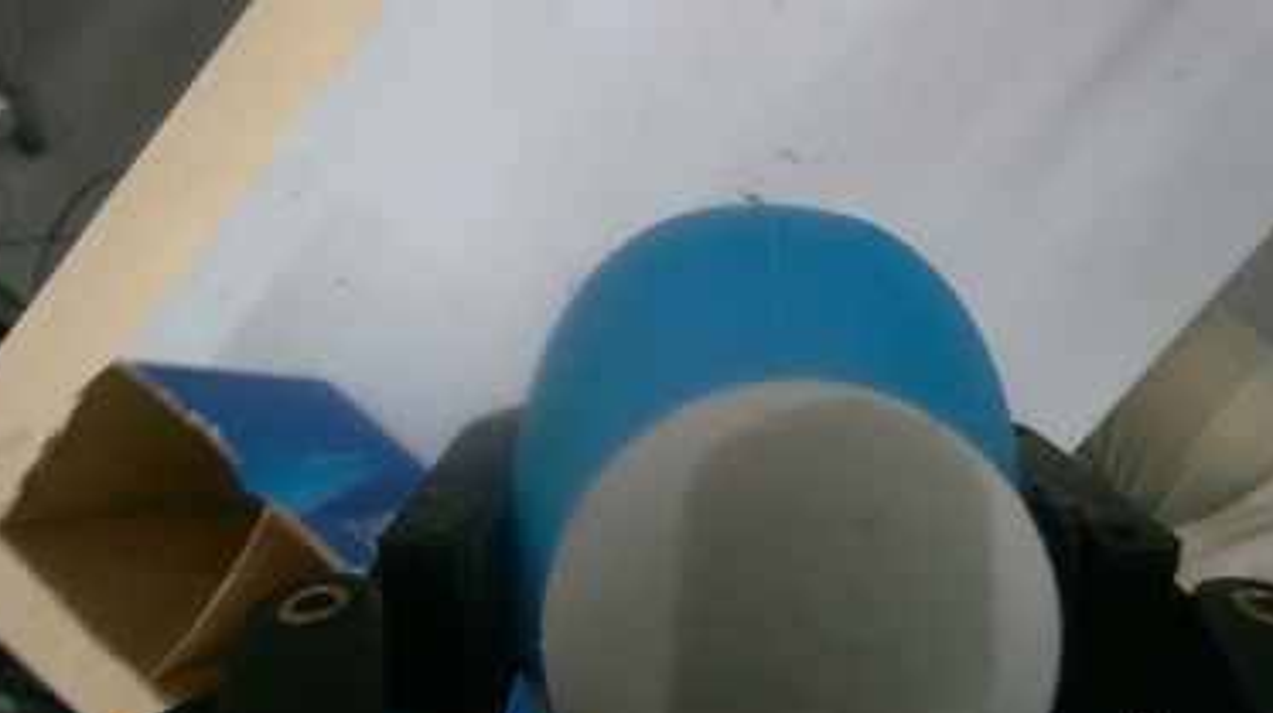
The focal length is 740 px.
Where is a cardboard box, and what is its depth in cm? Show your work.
Pixel: (179, 452)
Endpoints: (88, 630), (313, 378)
Size in pixels = sqrt((313 - 88)^2 + (630 - 378)^2) = 338 px
True size: about 17.3 cm
Distance = focal length * true size / size in pixels = 740 * 17.3 / 338 = 37.9 cm
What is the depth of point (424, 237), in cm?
46.8
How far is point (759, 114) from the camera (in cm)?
44.8
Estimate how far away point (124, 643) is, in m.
0.326
